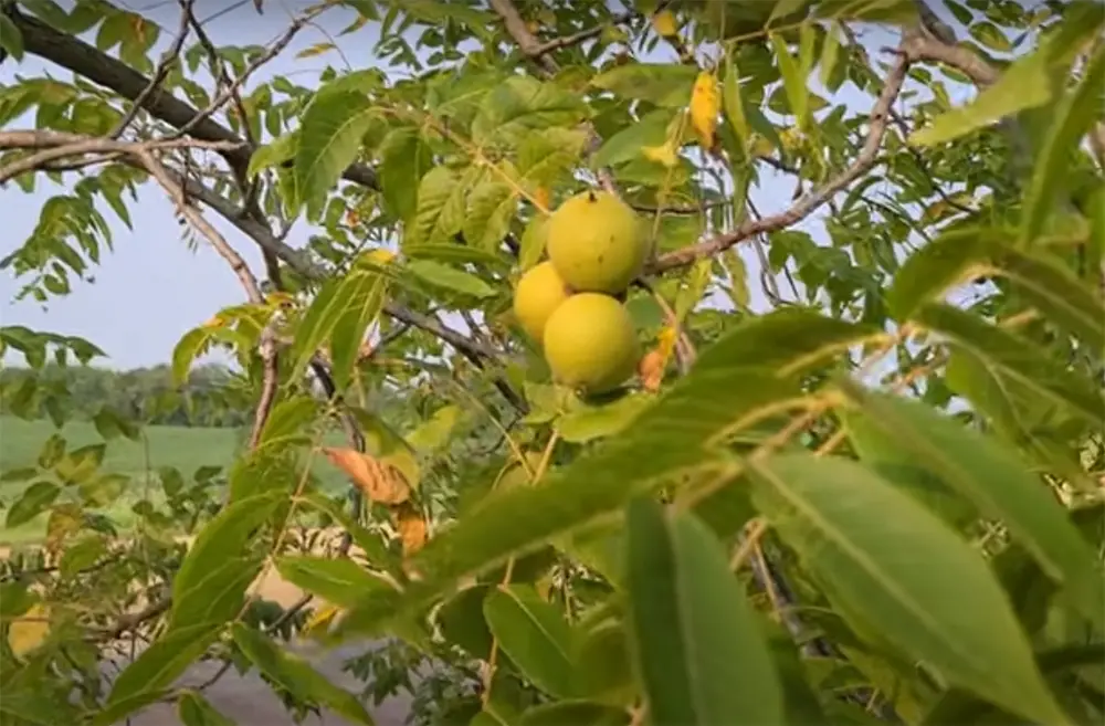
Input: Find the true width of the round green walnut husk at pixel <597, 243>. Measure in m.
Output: 0.050
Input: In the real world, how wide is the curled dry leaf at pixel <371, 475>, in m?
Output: 0.019
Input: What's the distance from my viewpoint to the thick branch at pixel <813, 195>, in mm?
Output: 1037
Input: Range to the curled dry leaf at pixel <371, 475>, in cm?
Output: 104.4
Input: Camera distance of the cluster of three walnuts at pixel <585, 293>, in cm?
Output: 94.8
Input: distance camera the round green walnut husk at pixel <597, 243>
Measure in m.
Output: 0.931
